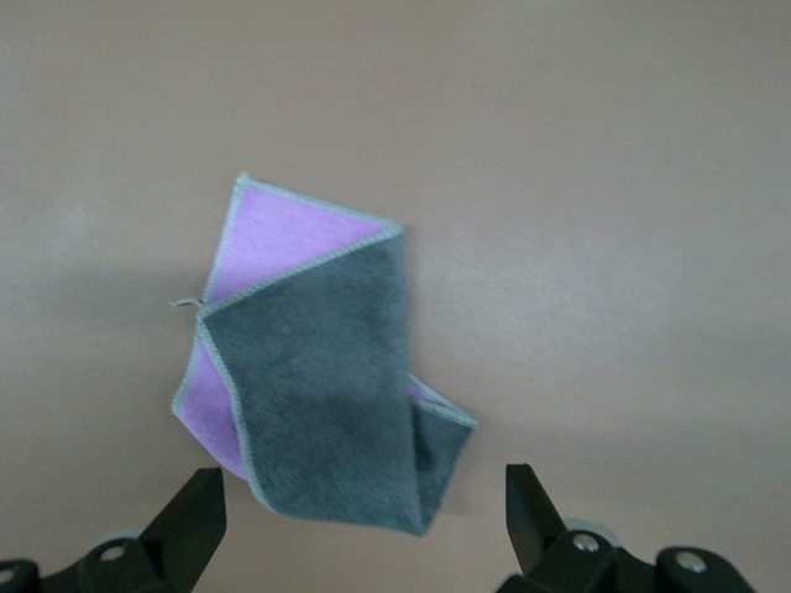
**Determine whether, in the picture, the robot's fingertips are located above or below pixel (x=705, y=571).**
above

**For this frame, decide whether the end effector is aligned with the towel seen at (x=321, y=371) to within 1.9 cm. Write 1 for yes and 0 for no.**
0

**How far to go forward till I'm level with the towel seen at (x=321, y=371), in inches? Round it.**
~4 in

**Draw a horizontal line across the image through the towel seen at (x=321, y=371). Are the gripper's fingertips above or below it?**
below

